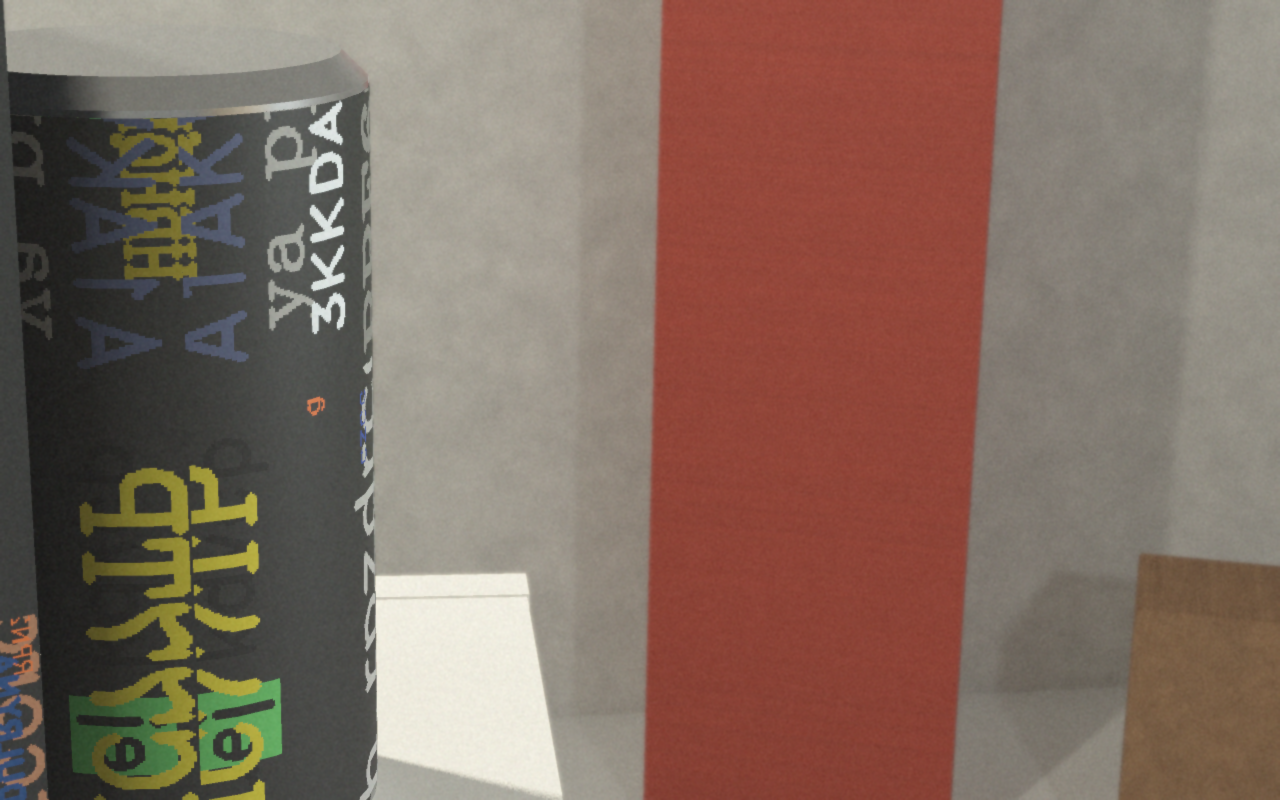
Tell me how far into the scene the surface at x=377, y=90 sits, measured from the camera. Measure in m. Return JSON.
Answer: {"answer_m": 3.24}
Relative to the camera, is the surface at x=102, y=720 nearer than the surface at x=635, y=766? Return JSON.
Answer: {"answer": true}
From where this photo was taken, how far away is the surface at x=152, y=15? Measure in m. Return JSON.
Answer: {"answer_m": 3.16}
How much distance separates the camera from the surface at x=423, y=49? Measure in m. Return JSON.
Answer: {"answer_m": 3.24}
How far away does the surface at x=820, y=395 sit from the point where this was shot? Measure in m. Return JSON.
Answer: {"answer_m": 3.00}
Compute the depth of the surface at x=379, y=337 in camera coordinates. Measure in m. Return JSON.
Answer: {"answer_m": 3.34}
